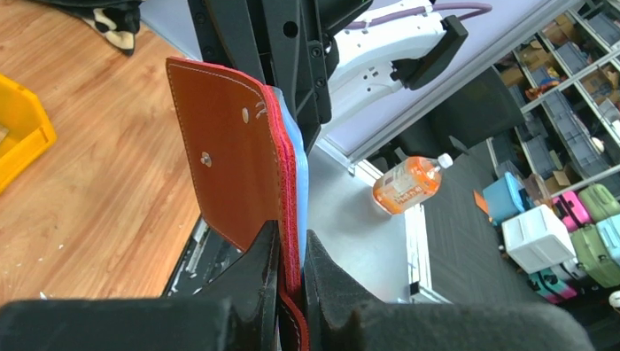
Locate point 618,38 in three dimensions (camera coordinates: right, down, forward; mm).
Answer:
(3713, -1646, 4738)

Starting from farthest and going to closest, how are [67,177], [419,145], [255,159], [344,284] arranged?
[419,145] > [67,177] > [255,159] > [344,284]

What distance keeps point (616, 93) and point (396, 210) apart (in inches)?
186.96

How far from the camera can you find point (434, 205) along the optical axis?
3.239 metres

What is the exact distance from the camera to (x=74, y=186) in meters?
0.497

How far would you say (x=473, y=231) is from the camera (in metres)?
3.471

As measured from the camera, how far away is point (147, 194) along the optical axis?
22.26 inches

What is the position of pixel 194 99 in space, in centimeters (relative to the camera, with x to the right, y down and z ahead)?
(-5.3, -3.5, 17.5)

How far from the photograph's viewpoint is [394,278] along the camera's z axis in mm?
865

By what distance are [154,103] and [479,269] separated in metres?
3.110

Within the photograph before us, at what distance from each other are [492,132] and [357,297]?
8.631ft

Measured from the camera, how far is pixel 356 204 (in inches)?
36.35

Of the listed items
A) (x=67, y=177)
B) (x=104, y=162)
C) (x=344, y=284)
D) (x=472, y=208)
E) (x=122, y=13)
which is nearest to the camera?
(x=344, y=284)

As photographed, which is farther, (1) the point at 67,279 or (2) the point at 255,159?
(1) the point at 67,279

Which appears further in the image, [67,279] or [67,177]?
[67,177]

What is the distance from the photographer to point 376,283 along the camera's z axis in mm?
814

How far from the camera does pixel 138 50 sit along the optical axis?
0.711 metres

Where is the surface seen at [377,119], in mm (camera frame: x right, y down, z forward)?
(161, -134, 927)

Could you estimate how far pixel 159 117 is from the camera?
0.659 metres

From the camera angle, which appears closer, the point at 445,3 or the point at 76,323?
the point at 76,323

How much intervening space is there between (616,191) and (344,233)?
4.380 m

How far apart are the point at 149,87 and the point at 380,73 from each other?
0.413 m

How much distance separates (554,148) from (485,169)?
0.768 meters
